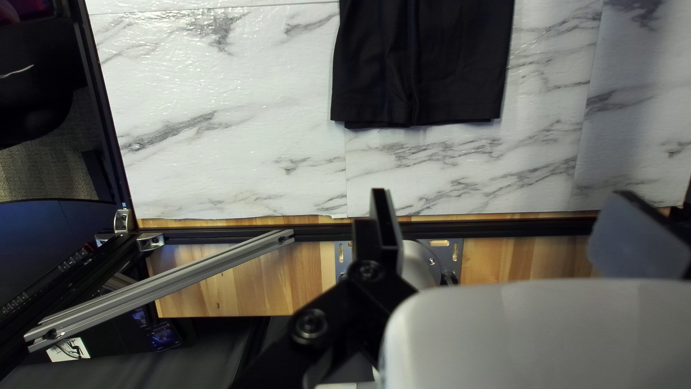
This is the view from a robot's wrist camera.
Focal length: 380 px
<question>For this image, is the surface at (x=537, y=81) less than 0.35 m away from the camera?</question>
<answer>No.</answer>
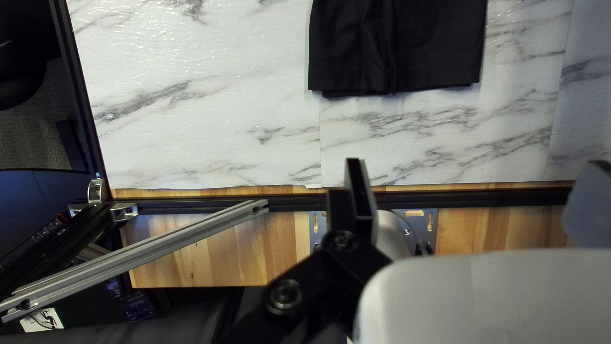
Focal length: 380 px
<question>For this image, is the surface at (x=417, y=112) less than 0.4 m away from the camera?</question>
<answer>No.</answer>
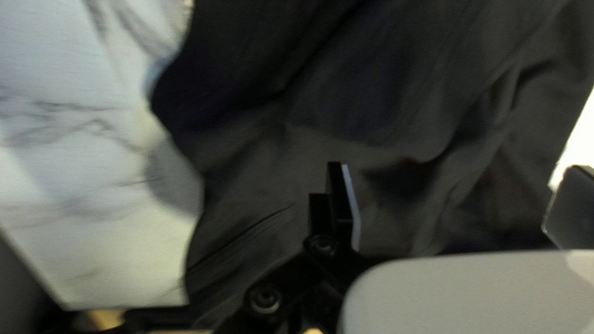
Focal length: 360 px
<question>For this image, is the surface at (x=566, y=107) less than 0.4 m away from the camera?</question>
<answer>Yes.</answer>
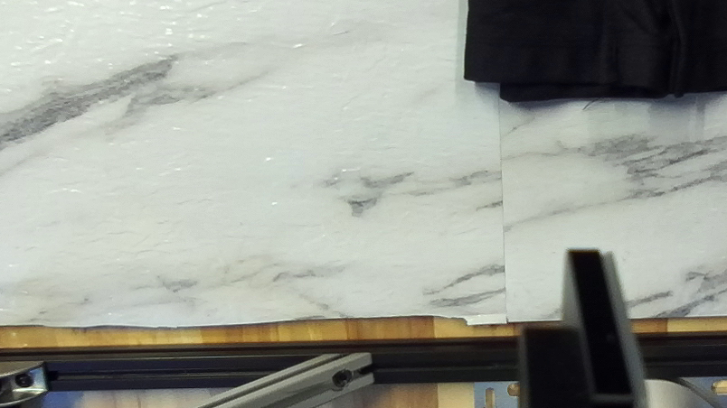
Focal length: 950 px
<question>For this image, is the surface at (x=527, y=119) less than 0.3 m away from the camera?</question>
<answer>No.</answer>
